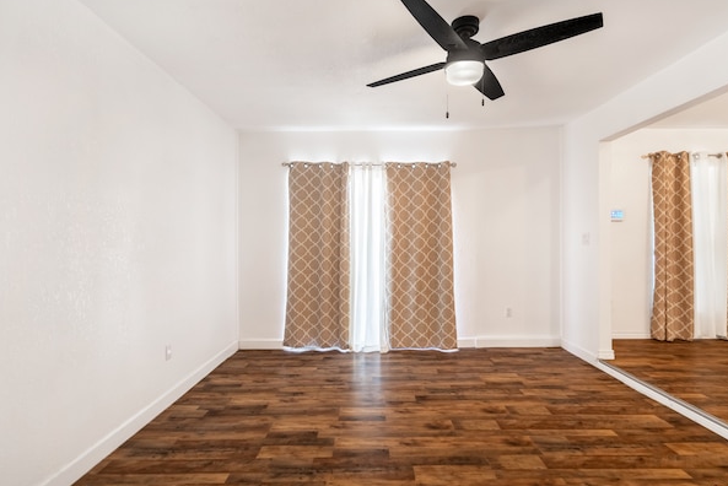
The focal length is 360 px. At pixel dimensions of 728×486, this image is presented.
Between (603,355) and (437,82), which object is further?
(603,355)

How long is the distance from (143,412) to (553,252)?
4173 millimetres

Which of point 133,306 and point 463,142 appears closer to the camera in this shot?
point 133,306

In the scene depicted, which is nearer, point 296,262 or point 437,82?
point 437,82

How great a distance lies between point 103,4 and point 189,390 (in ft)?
9.05

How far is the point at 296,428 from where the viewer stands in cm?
245

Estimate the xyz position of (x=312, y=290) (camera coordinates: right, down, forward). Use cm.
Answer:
(-58, 53, 415)

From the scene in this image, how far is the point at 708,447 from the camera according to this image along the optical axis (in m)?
2.14

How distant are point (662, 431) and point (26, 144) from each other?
3.87 m

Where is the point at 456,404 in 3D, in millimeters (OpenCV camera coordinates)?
(705, 1228, 2766)

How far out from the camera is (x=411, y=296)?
4.14 meters

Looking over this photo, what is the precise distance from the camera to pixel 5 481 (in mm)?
1552

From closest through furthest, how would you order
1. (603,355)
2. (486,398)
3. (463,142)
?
1. (486,398)
2. (603,355)
3. (463,142)

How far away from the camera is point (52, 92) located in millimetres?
1773

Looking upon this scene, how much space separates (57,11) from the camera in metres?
1.79

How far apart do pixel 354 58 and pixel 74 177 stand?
5.89ft

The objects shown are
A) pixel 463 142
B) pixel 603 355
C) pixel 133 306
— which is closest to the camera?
pixel 133 306

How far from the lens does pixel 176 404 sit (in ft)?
9.36

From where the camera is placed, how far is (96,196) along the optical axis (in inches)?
81.2

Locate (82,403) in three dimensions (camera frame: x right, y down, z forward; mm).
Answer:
(-1487, 847, 1970)

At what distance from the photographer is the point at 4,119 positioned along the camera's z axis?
153cm

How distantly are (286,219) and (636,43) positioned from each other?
11.3ft

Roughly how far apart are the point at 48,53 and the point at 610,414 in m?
3.98
